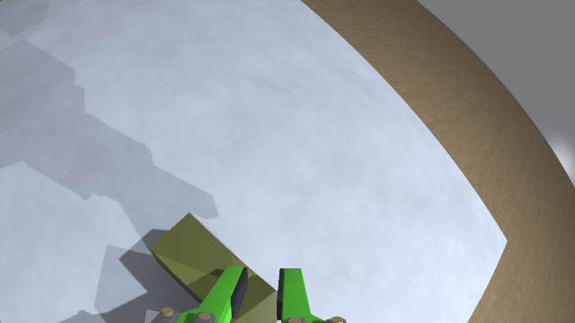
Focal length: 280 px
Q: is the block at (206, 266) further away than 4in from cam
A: Yes
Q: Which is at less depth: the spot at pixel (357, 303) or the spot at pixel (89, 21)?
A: spot at pixel (357, 303)
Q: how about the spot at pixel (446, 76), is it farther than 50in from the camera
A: Yes
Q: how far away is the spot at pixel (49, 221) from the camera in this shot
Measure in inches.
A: 6.3
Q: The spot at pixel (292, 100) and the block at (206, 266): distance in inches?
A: 8.4
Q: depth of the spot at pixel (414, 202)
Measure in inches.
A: 11.4
